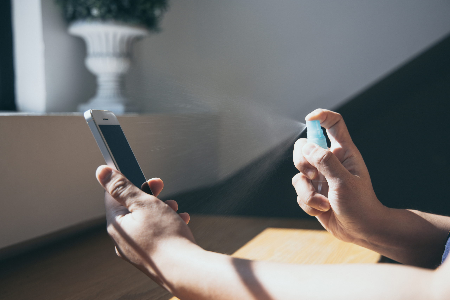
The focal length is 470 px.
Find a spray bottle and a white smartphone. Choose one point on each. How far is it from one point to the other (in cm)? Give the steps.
Spray bottle: pixel (321, 142), depth: about 52.0 cm
White smartphone: pixel (115, 146), depth: about 48.4 cm
Gap across the image: about 22.1 cm
Depth gap = 52.0 - 48.4 = 3.6 cm
Total distance = sqrt(gap across the image^2 + depth gap^2) = sqrt(22.1^2 + 3.6^2) = 22.4 cm
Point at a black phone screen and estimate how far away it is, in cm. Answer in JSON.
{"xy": [123, 153], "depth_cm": 49.0}
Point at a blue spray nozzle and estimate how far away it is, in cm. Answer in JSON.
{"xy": [316, 134], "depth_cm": 52.4}
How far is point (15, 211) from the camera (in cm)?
66.5
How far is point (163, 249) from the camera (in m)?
0.383
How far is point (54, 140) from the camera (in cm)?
71.9
